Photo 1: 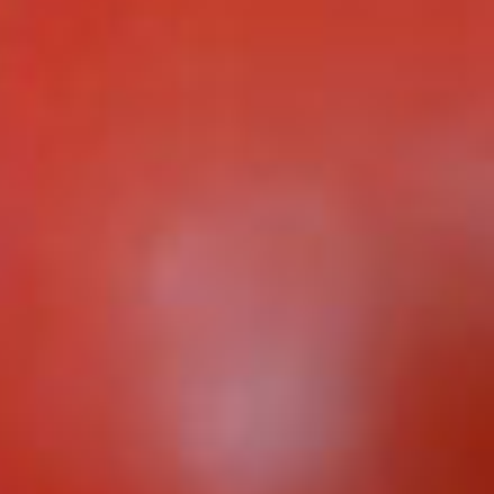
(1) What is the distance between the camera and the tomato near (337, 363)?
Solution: The tomato near (337, 363) lies at roughly 4.2 cm from the camera.
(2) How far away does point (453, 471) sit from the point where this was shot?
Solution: The z-distance from the camera to point (453, 471) is 4.1 cm.
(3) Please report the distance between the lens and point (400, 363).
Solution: The distance from the camera to point (400, 363) comes out to 4.2 cm.
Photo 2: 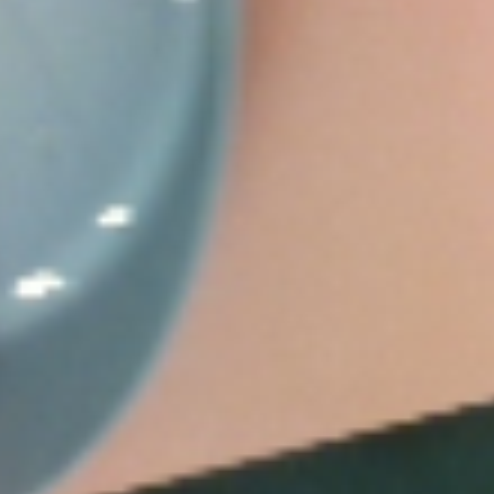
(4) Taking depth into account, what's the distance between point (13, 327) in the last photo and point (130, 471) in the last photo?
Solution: The Euclidean distance from point (13, 327) in the last photo to point (130, 471) in the last photo measures 3.4 cm.
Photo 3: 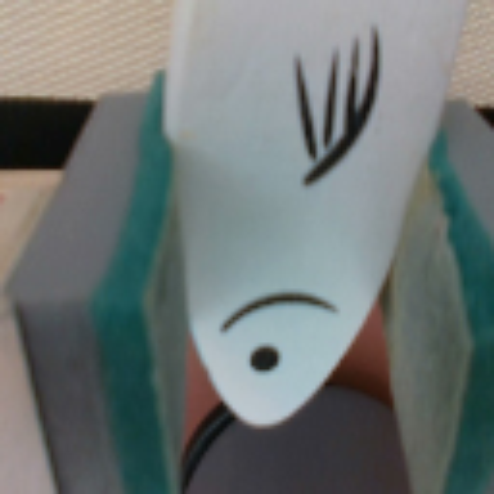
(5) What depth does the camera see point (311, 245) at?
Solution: Point (311, 245) sits 6.8 cm from the camera.
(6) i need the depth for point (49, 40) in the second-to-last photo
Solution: Relative to the camera, point (49, 40) in the second-to-last photo sits at a depth of 19.7 cm.
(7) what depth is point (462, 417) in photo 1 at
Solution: The estimated depth of point (462, 417) in photo 1 from the camera is 4.1 cm.
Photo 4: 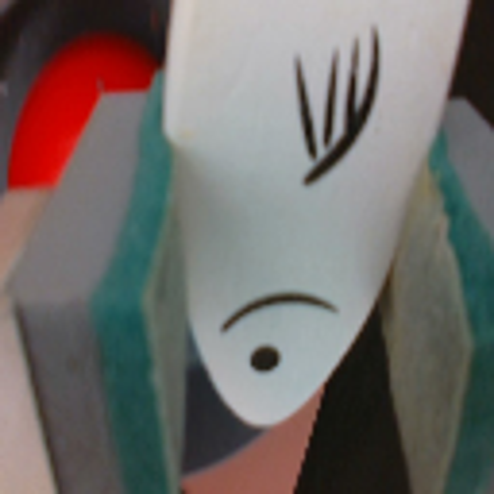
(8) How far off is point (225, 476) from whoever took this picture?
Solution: Point (225, 476) sits 28.8 cm from the camera.
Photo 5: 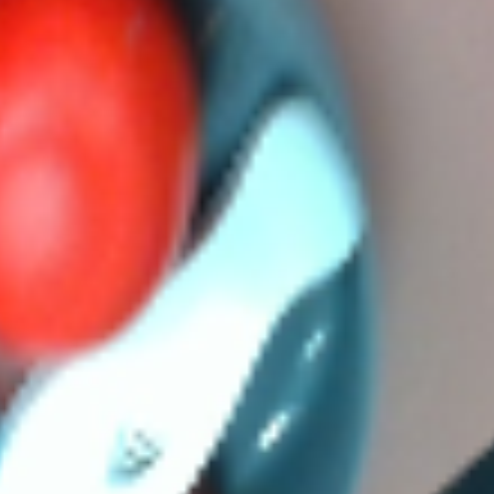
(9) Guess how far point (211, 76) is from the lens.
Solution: Relative to the camera, point (211, 76) sits at a depth of 25.2 cm.
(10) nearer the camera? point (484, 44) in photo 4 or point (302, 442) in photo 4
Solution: From the camera's viewpoint, the closer of point (484, 44) in photo 4 and point (302, 442) in photo 4 is point (484, 44) in photo 4.
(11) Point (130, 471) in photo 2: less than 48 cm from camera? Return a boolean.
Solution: True
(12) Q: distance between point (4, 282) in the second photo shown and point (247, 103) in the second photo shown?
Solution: The 3D distance between point (4, 282) in the second photo shown and point (247, 103) in the second photo shown comes to 5.2 cm.
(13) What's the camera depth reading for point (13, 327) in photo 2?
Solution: From the lens, point (13, 327) in photo 2 is about 20.7 cm away.
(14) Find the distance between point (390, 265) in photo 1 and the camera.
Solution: From the lens, point (390, 265) in photo 1 is about 4.2 cm away.
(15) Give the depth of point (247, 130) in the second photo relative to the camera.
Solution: The camera sees point (247, 130) in the second photo at a depth of 20.1 cm.
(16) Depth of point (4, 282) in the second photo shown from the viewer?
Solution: The photo places point (4, 282) in the second photo shown at a depth of 20.8 cm.
